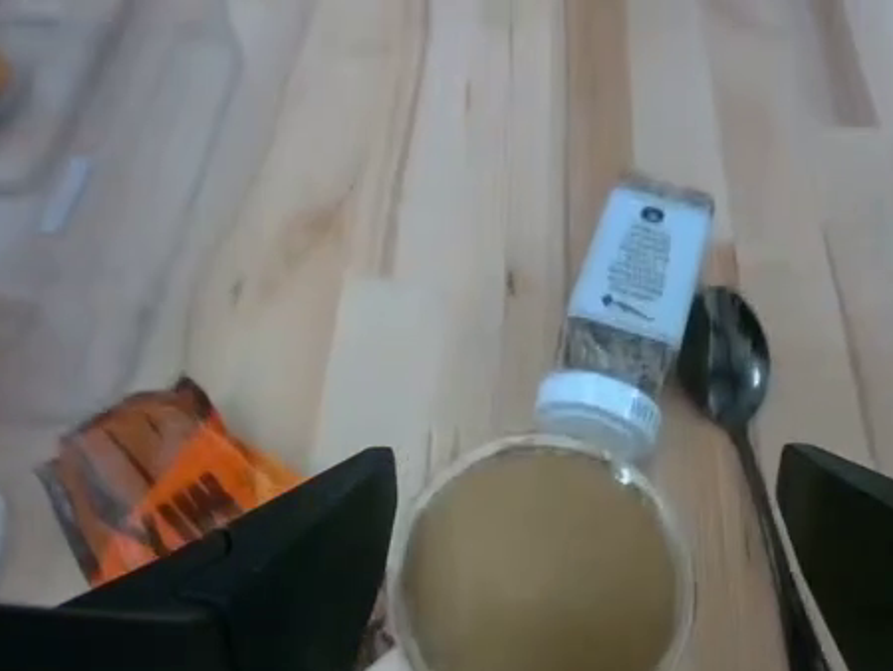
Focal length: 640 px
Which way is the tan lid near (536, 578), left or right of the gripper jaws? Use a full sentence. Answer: With respect to the fingers, the tan lid near (536, 578) is located on the left.
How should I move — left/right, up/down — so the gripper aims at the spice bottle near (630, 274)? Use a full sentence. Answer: Aiming the tool tip at the spice bottle near (630, 274) without moving forward requires 0.023m right and 0.005m up.
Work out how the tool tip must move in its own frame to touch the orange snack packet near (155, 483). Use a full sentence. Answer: The TCP reaches the orange snack packet near (155, 483) after a tool-frame translation of 0.139m left, 0.055m down and 0.089m forward.
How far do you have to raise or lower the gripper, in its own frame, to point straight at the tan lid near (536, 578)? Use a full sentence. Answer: The gripper's vertical error to the tan lid near (536, 578), expressed in its own frame, is 0.026m down.
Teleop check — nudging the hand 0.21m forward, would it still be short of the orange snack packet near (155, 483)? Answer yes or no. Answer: no
